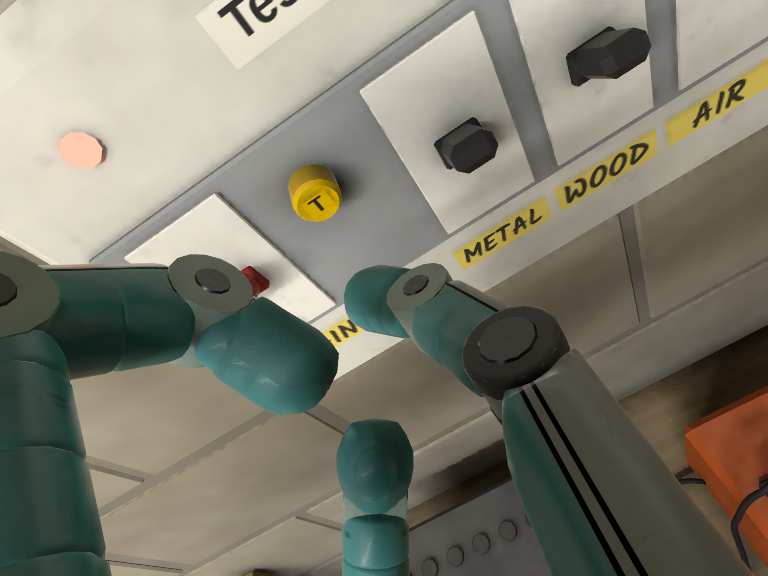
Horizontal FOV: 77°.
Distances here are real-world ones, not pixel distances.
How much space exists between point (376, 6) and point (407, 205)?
75mm

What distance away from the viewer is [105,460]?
1.438 feet

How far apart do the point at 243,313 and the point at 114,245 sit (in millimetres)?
115

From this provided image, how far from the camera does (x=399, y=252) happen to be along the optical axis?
219 millimetres

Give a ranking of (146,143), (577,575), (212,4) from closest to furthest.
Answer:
(577,575) → (212,4) → (146,143)

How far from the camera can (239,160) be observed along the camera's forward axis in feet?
0.546

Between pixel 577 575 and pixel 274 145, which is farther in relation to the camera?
pixel 274 145

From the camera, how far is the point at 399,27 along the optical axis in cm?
15.5

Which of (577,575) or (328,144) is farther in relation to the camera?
(328,144)

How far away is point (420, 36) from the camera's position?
0.155m

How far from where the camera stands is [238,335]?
8.8cm

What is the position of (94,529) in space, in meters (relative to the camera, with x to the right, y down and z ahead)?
(-0.032, 0.027, 0.054)

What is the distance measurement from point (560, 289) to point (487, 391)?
406 mm

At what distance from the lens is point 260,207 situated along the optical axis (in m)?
0.182

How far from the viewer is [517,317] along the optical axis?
3.36 inches

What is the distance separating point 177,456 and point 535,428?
0.478 meters

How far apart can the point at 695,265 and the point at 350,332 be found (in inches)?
16.51

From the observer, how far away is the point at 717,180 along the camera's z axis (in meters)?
0.412

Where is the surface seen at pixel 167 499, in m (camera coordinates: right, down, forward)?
(-0.234, 0.229, 0.523)

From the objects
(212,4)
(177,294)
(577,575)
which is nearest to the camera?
(577,575)

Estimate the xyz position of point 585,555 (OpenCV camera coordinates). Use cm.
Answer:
(2.2, 3.0, 5.3)

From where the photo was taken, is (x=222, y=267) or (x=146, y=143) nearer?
(x=222, y=267)
